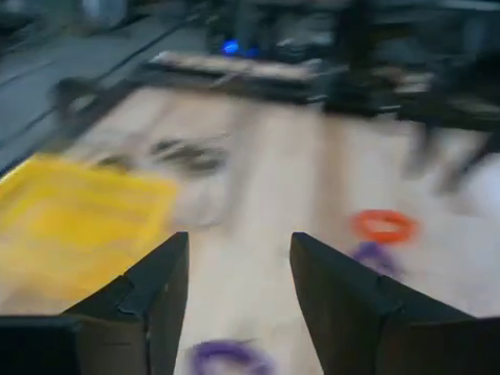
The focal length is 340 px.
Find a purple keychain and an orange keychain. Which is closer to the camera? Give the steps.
Purple keychain: pixel (231, 350), depth ~ 24.0 cm
Orange keychain: pixel (372, 217), depth ~ 35.0 cm
Depths: 24.0 < 35.0
Closer: purple keychain
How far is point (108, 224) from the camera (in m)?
0.334
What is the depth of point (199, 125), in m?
0.508
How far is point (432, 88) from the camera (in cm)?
27.8
